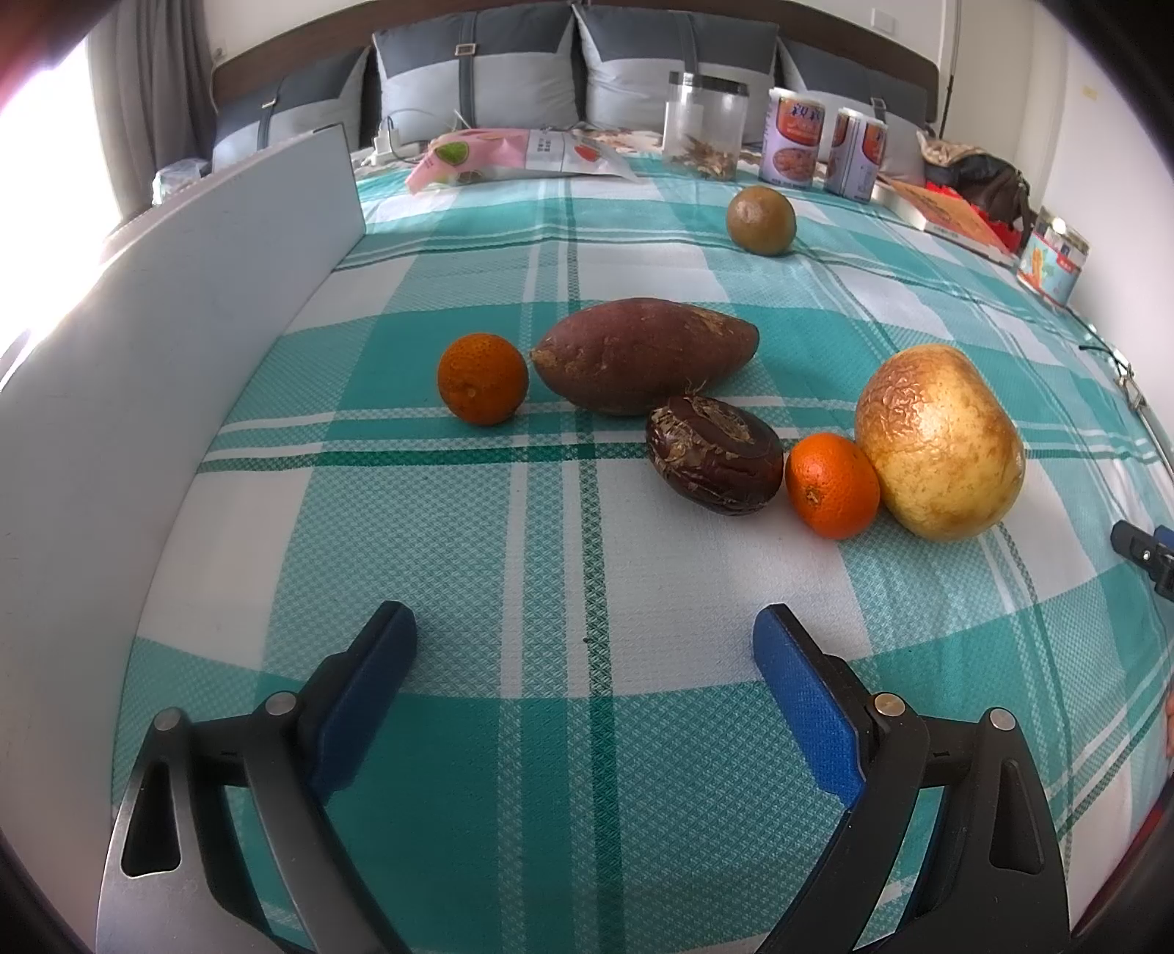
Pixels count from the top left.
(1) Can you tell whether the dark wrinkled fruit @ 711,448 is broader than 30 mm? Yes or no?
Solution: yes
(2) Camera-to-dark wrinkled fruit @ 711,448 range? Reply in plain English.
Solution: 122 mm, roughly.
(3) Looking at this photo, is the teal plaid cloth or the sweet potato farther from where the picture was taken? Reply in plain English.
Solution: The sweet potato.
